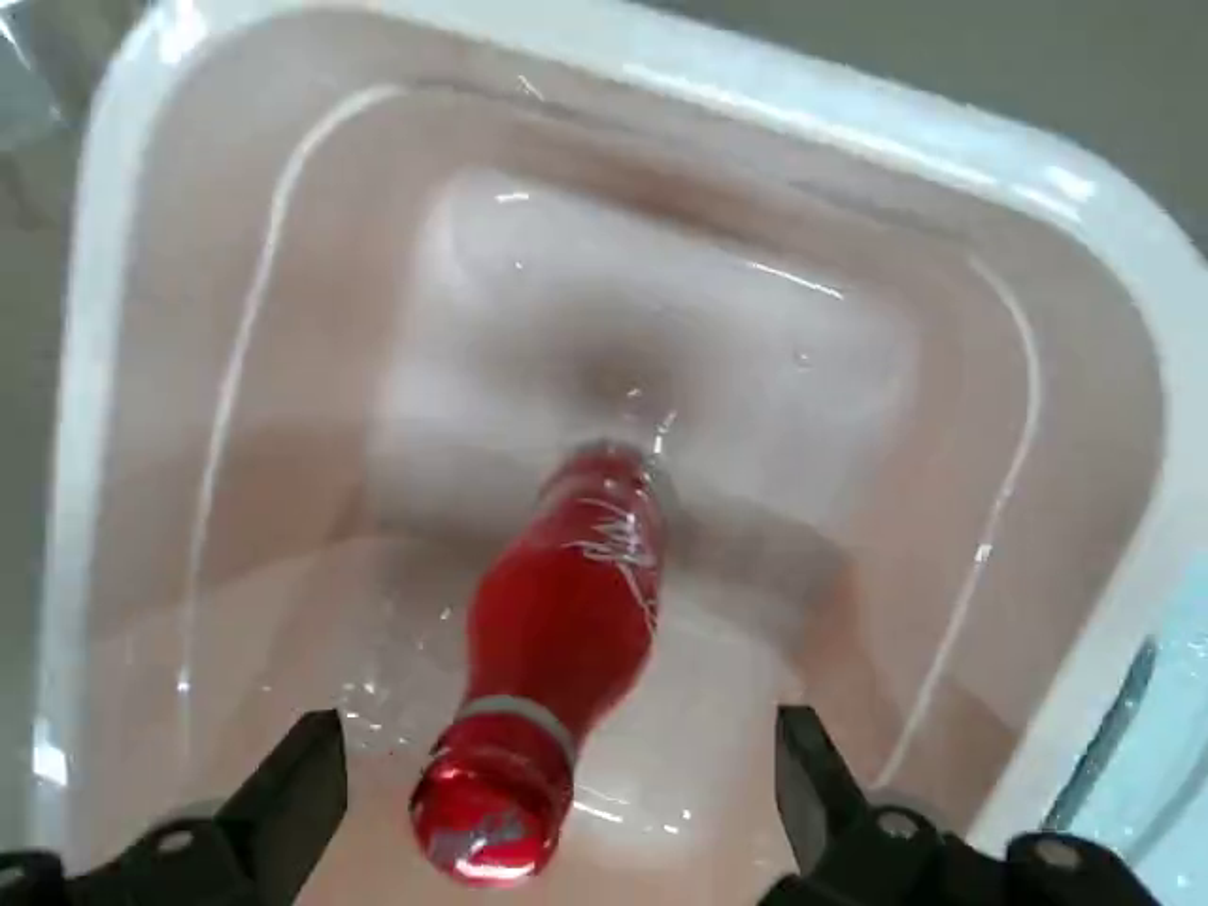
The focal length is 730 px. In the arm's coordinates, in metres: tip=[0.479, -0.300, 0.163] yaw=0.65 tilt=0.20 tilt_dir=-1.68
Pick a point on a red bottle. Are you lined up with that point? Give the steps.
Red bottle: pixel (563, 614)
Where the gripper would land: (566, 712)
Gap right in the picture ≈ -0.005 m
Gap up in the picture ≈ 0.010 m
Picture right, in the arm's axes = (cos(yaw), sin(yaw)) = (cos(0.65), sin(0.65)) = (0.796, 0.605)
Picture up, in the arm's axes = (-sin(yaw), cos(yaw)) = (-0.605, 0.796)
Move = gap right × picture right + gap up × picture up = -0.005 × (0.796, 0.605) + 0.010 × (-0.605, 0.796) = (-0.010, 0.005) m
Goal = tip + move = (0.479, -0.300) + (-0.010, 0.005) = (0.469, -0.295) m
Length of the move = √((-0.010)² + 0.005²) = 0.011 m
Lined up (within 0.02 m)? 0.011 < 0.02, so yes
